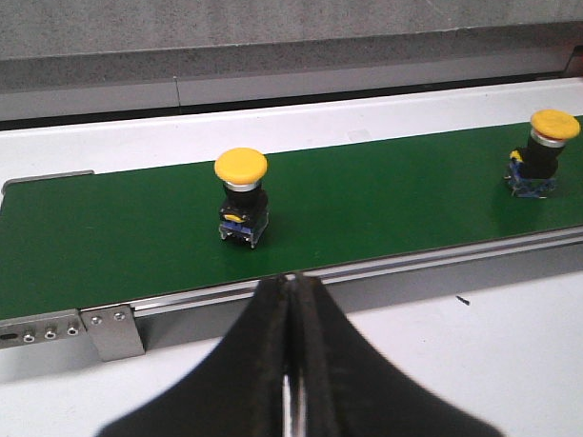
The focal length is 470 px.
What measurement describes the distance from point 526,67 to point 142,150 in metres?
0.572

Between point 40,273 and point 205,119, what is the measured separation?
12.94 inches

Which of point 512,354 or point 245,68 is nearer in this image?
point 512,354

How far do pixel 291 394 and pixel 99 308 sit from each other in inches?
10.03

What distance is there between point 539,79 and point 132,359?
2.299 feet

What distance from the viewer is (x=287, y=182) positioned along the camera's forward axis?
437 millimetres

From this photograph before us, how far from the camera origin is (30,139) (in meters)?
0.578

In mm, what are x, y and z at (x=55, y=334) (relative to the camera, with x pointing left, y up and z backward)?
(165, -81, -334)

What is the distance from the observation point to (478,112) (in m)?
0.661

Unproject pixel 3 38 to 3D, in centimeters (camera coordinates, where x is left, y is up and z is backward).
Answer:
(34.5, 21.6, -55.8)

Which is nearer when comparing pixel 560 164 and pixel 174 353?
pixel 174 353

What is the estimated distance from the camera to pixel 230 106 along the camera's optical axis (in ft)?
2.118

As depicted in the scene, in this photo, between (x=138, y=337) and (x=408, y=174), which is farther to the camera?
(x=408, y=174)

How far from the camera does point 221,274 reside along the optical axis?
0.358 meters

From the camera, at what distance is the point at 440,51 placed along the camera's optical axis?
2.144 ft

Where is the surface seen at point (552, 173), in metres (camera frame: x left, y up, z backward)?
(-0.226, 0.039, -0.410)

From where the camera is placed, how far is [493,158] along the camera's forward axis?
473mm

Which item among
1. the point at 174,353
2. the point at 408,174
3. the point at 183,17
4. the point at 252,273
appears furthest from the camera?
the point at 183,17

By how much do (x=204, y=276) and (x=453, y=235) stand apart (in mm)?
207

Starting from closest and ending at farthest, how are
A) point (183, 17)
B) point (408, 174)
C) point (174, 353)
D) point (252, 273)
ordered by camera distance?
point (252, 273) < point (174, 353) < point (408, 174) < point (183, 17)

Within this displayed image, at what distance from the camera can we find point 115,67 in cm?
56.2

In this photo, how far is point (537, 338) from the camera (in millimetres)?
410

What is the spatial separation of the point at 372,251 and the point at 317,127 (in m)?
0.288
